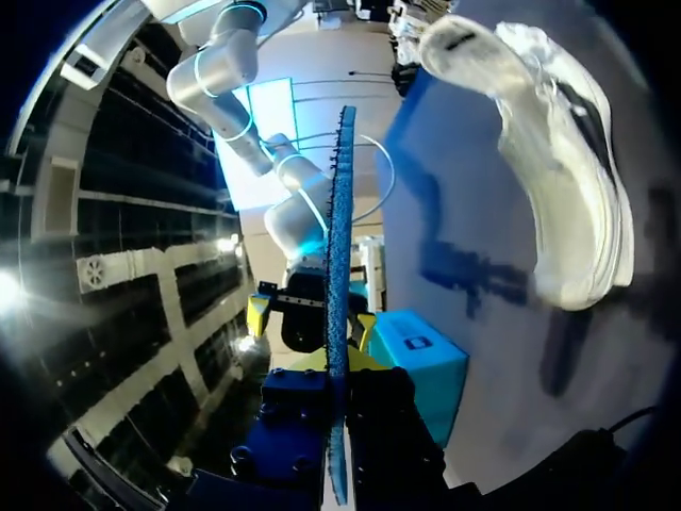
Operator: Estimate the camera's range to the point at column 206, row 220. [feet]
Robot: 15.2 feet
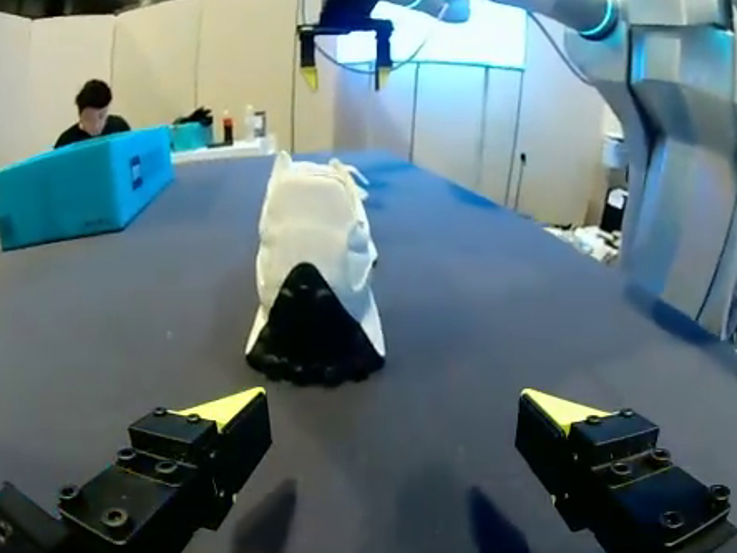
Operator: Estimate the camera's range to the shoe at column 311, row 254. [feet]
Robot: 0.6 feet
